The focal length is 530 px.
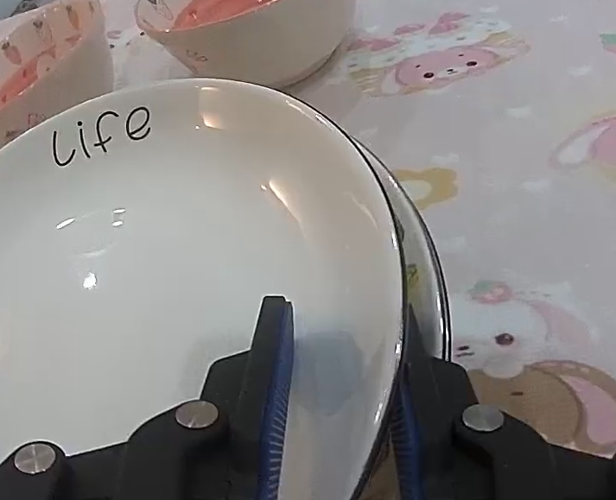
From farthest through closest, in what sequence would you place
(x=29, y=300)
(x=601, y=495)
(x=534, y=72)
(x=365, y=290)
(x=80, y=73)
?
(x=80, y=73) → (x=534, y=72) → (x=29, y=300) → (x=365, y=290) → (x=601, y=495)

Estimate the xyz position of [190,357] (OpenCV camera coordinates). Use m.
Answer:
(-0.036, 0.034, 0.160)

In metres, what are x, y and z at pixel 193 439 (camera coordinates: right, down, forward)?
(-0.018, 0.030, 0.078)

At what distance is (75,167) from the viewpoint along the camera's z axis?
0.197 meters

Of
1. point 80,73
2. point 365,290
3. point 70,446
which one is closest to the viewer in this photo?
point 365,290

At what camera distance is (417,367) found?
0.097 metres

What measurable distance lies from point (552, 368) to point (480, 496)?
0.087 metres

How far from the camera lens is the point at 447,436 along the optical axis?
0.262 ft

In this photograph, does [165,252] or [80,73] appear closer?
[165,252]

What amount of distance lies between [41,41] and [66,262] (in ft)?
0.699

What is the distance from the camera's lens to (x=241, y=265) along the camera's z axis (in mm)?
163

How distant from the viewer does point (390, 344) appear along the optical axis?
0.346ft

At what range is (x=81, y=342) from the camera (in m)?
0.175

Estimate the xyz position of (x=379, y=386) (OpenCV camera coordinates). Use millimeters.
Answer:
(14, 28, 103)

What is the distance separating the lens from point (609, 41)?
0.207 m

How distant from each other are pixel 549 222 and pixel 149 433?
0.146 metres

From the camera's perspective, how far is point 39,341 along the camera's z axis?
0.581 ft

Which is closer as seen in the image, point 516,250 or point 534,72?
point 516,250

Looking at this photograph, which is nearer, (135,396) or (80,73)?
(135,396)

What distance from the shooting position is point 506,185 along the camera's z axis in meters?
0.183

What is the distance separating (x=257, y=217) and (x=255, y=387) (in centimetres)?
8.1

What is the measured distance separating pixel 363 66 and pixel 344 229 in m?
0.140

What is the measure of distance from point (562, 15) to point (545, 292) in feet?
0.519
